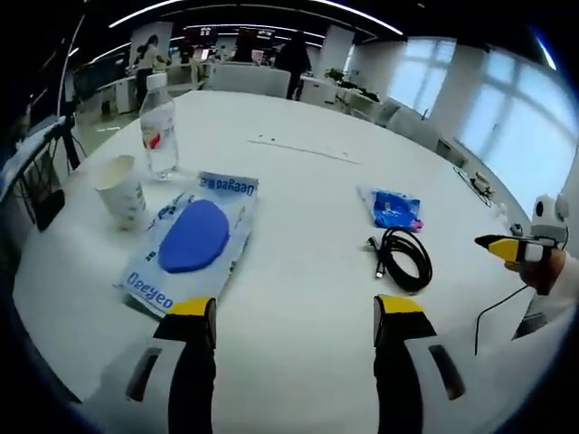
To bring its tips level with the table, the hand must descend 7.5cm.
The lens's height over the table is 19.6cm.
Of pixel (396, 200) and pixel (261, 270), pixel (396, 200) is higher.
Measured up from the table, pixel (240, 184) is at 2.6cm.
